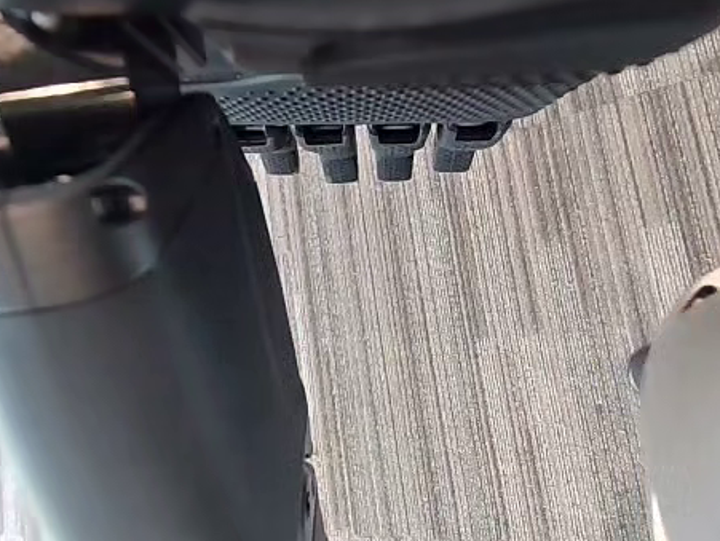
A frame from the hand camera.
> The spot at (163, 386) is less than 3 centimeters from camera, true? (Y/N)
N
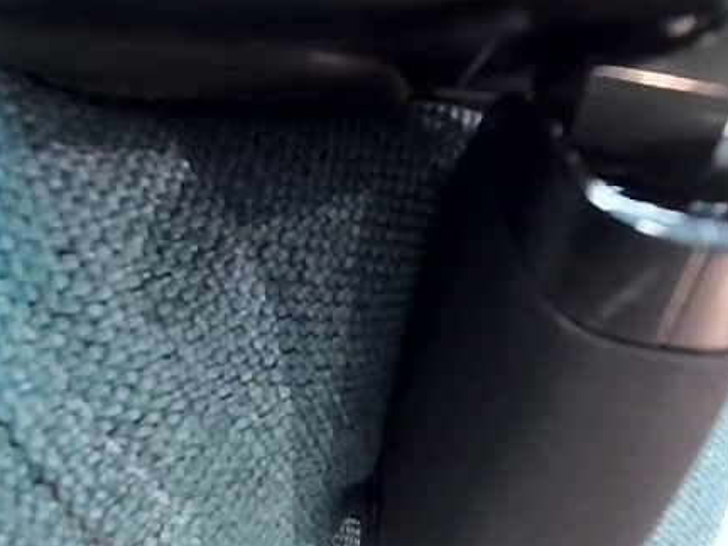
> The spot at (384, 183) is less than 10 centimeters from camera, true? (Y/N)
Y
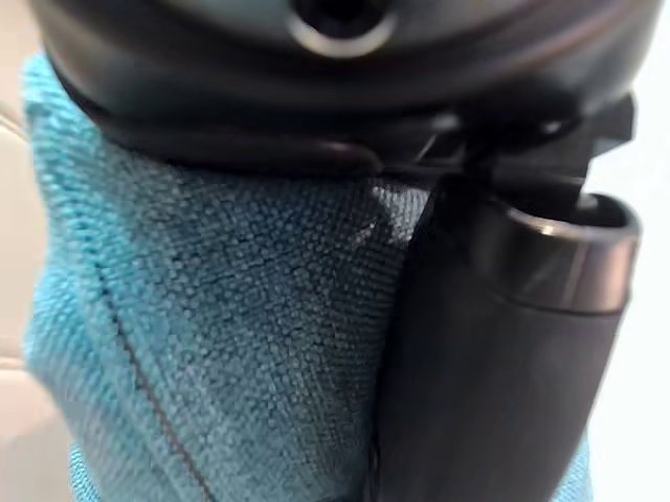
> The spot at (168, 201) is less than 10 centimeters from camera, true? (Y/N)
Y
